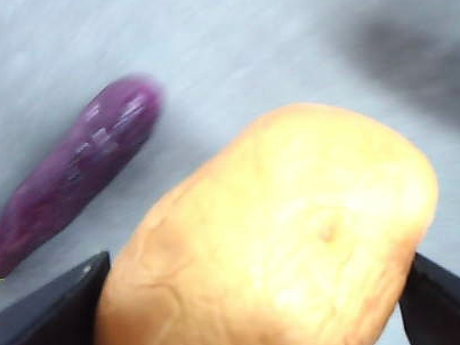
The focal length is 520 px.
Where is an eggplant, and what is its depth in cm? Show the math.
Pixel: (115, 123)
Opposite edges: (31, 172), (78, 212)
Size in pixels = √((78 − 31)² + (212 − 172)²) = 62 px
True size ≈ 3.6 cm
Distance = focal length × true size ÷ size in pixels = 520 × 3.6 ÷ 62 = 30.2 cm
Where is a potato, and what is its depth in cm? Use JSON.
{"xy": [256, 286], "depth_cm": 8.8}
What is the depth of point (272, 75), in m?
0.365
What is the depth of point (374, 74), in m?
0.363
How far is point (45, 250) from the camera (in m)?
0.323
